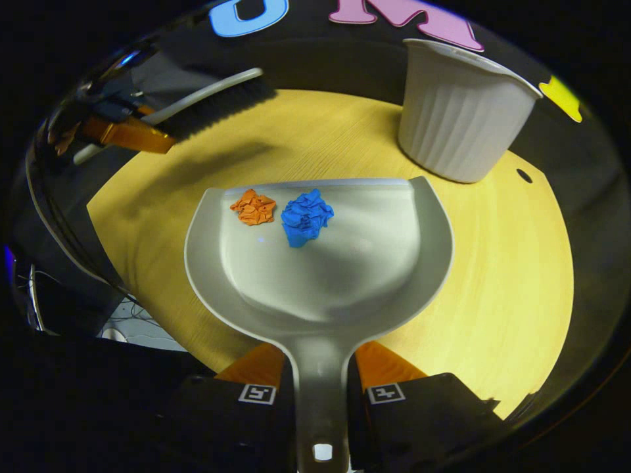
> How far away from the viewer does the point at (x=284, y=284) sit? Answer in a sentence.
The image puts the point at (x=284, y=284) at a depth of 16.1 cm.
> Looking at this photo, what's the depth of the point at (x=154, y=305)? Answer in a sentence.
Relative to the camera, the point at (x=154, y=305) sits at a depth of 16.4 cm.
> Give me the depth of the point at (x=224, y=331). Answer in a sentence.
The z-distance from the camera to the point at (x=224, y=331) is 15.5 cm.
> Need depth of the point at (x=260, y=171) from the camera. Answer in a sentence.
Along the camera's viewing axis, the point at (x=260, y=171) is 25.3 cm out.
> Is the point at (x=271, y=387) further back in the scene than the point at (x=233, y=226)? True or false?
false
